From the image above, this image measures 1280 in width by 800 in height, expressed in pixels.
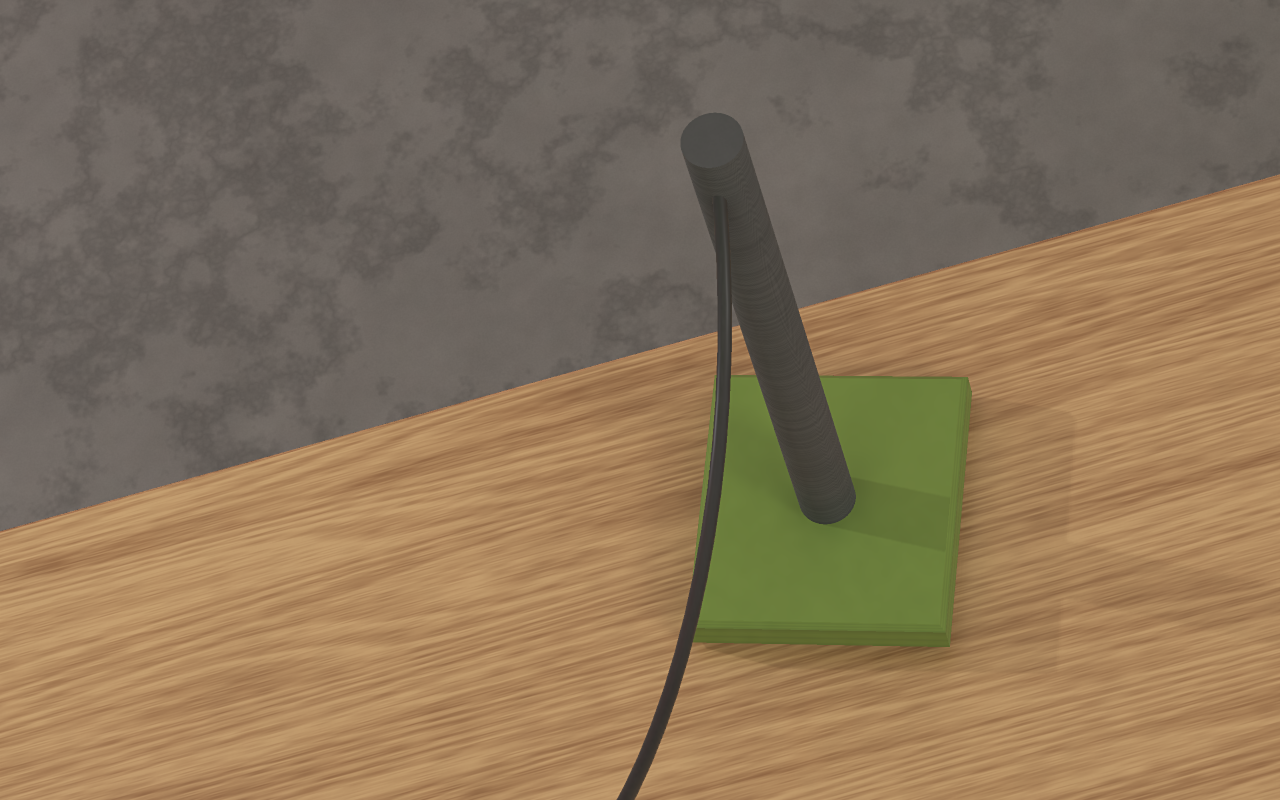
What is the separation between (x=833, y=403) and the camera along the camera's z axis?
1905 mm

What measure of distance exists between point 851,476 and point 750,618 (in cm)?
6.0

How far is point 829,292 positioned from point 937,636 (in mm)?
991

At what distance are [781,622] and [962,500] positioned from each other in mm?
76

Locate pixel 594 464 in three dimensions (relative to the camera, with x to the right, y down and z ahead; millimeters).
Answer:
(-15, 22, 1928)

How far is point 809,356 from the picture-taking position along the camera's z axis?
1.800 metres

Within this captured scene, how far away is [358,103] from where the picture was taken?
2.948 m

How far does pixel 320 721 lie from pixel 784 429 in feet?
0.636

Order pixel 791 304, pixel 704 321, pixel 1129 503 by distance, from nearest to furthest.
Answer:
pixel 791 304, pixel 1129 503, pixel 704 321

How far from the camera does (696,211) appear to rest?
2881 millimetres

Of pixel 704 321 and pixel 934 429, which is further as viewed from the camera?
pixel 704 321

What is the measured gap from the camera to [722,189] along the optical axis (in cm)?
169.5

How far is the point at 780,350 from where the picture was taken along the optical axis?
178.2 cm

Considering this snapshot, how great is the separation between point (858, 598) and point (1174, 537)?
10.6cm

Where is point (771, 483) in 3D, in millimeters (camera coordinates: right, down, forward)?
(43, 28, 1895)

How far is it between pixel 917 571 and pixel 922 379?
71 millimetres

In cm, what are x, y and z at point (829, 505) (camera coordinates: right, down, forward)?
(6.2, 3.4, 187.3)

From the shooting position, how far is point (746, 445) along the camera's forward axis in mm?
1904

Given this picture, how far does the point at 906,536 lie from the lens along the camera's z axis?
1877 millimetres

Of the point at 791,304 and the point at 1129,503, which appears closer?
the point at 791,304

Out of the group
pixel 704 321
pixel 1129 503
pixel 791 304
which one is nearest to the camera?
pixel 791 304

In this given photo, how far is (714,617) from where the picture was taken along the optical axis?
187.6cm

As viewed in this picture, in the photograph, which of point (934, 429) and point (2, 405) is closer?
point (934, 429)
